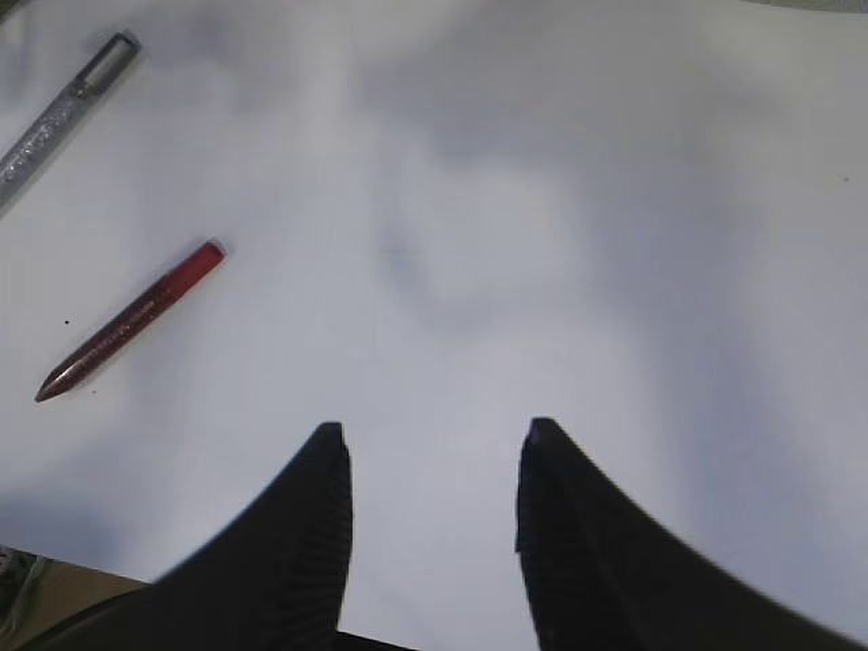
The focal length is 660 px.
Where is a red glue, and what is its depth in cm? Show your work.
Location: (129, 324)
Opposite edges: (36, 401), (220, 245)
Span in the image = √((220 - 36)² + (401 - 245)²) = 241 px
Real span ≈ 13.4 cm
Depth = focal length × real span / span in the image = 660 × 13.4 / 241 = 36.7 cm
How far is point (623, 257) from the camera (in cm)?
32.7
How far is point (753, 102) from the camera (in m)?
0.312
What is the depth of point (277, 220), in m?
0.350
